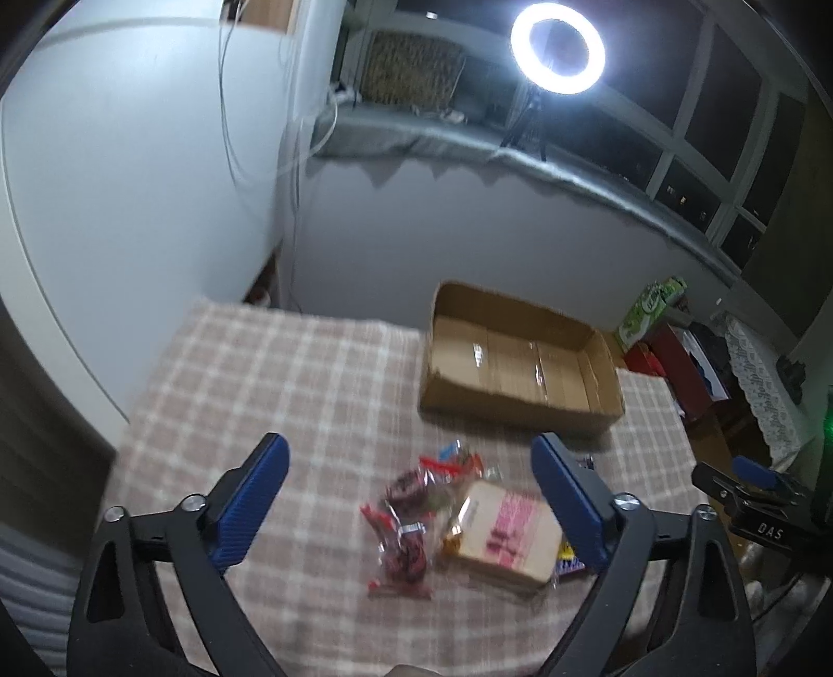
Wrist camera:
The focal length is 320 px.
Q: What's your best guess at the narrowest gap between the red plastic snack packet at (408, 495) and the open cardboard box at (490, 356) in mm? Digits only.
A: 81
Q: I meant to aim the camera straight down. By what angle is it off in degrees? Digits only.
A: 46
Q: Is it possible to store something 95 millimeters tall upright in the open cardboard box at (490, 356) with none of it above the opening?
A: No.
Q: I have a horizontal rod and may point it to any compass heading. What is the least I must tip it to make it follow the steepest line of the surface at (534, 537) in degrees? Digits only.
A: 3
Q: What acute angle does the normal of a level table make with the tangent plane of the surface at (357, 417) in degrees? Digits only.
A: 90
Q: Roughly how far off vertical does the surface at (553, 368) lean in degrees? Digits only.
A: 87
